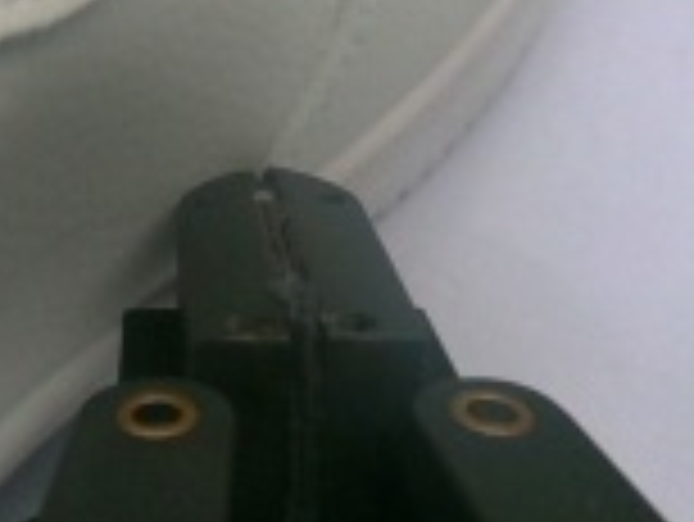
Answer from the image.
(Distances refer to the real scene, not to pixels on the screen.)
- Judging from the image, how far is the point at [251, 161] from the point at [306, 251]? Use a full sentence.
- The direct distance between the point at [251, 161] and the point at [306, 251] works out to 0.027 metres.
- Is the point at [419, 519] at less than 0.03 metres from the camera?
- No.
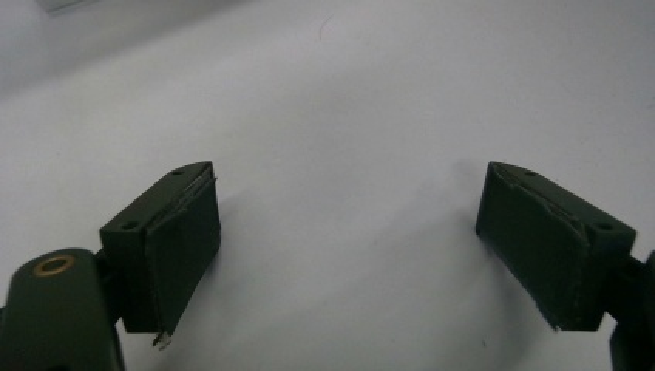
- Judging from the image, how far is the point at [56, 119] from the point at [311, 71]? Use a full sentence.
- The direct distance between the point at [56, 119] and the point at [311, 71] works out to 0.095 metres.
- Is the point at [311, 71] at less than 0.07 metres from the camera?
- No.
